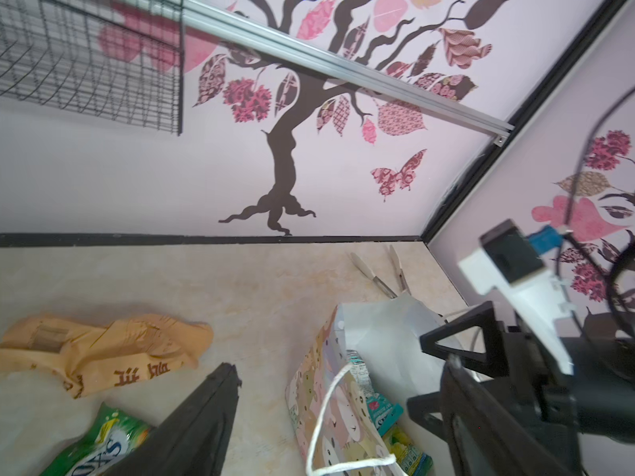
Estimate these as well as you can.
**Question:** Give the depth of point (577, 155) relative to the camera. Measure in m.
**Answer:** 0.607 meters

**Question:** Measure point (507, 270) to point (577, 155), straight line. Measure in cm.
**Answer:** 71.0 centimeters

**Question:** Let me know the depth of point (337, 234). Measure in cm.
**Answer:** 84.1 centimeters

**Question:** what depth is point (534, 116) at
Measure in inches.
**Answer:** 26.9 inches

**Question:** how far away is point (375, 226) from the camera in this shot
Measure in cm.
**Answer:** 89.4 centimeters

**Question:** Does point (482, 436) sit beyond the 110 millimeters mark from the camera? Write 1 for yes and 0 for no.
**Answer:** 0

